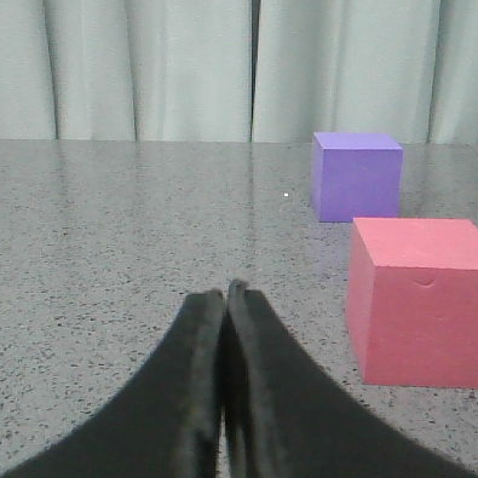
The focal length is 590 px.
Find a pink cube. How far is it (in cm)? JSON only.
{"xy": [431, 283], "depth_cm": 25.5}
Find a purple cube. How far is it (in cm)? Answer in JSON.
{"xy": [356, 166], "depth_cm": 45.4}
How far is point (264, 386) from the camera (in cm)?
8.1
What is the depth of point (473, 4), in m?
0.666
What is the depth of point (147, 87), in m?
0.727
